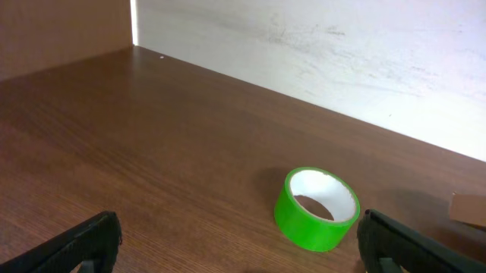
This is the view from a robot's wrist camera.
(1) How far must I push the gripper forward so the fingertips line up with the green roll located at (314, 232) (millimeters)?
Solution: 120mm
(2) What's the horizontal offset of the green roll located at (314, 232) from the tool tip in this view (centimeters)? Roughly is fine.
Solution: right 8cm
